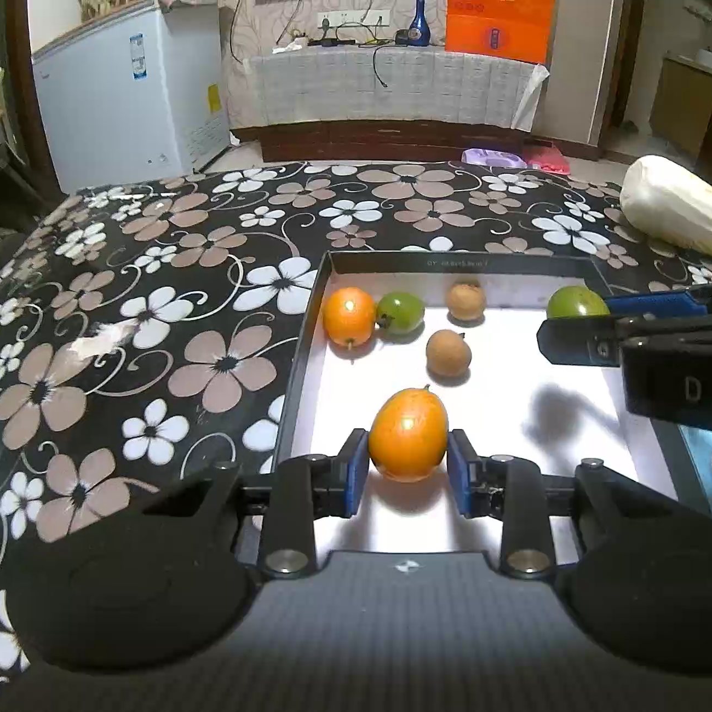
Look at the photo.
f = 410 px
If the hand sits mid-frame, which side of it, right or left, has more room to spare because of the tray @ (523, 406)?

left

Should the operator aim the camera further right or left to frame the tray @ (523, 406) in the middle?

right

